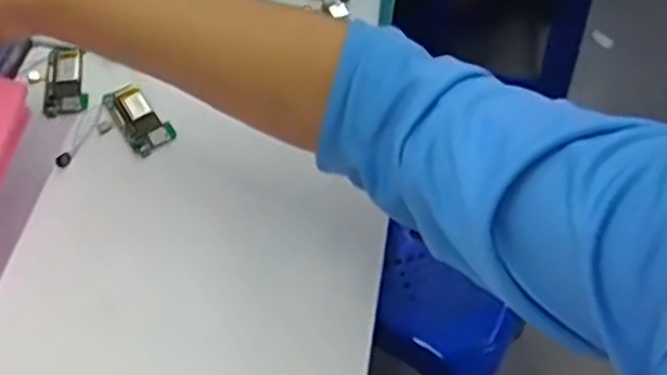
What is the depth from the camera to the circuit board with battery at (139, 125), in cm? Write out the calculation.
Edges: (119, 88), (159, 148)
Real size across the line of sight ≈ 6.1 cm
Size in pixels = √((159 − 119)² + (148 − 88)²) = 72 px
Focal length ≈ 700 px
Depth = focal length × real size / size in pixels = 700 × 6.1 / 72 = 59.3 cm
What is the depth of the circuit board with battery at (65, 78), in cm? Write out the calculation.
Edges: (65, 48), (65, 115)
Real size across the line of sight ≈ 6.0 cm
Size in pixels = 115 − 48 = 67 px
Depth = focal length × real size / size in pixels = 700 × 6.0 / 67 = 62.7 cm
